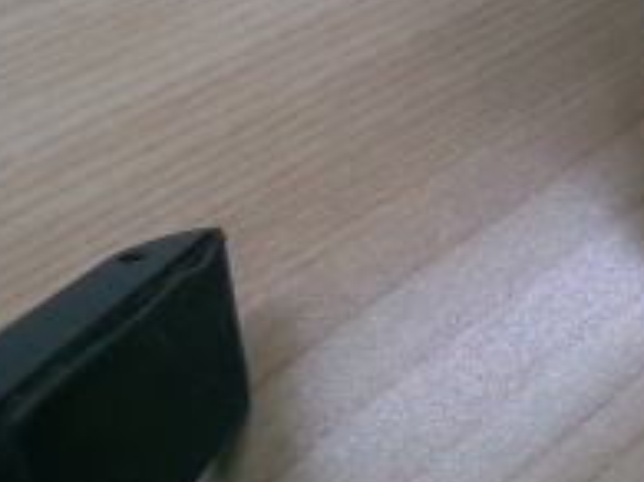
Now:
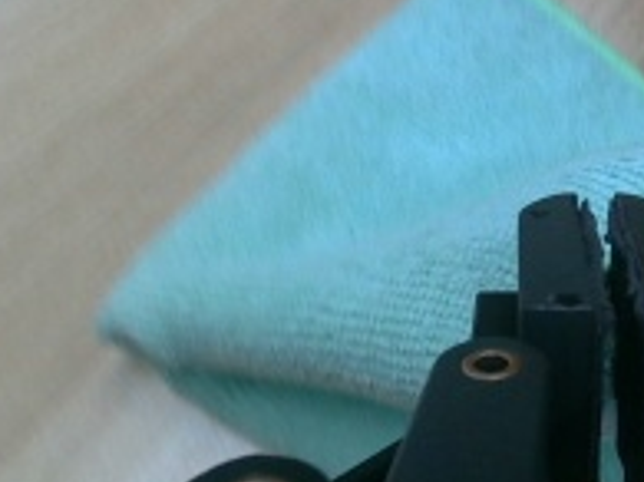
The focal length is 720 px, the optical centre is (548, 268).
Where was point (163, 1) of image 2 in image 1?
out of view
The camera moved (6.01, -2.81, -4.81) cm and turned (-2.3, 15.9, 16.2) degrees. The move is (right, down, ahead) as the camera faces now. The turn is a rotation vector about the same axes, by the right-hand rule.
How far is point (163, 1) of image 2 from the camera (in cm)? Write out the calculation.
Same point in image 1: out of view, so can't triangulate
Depth by eye ≈ 18.7 cm
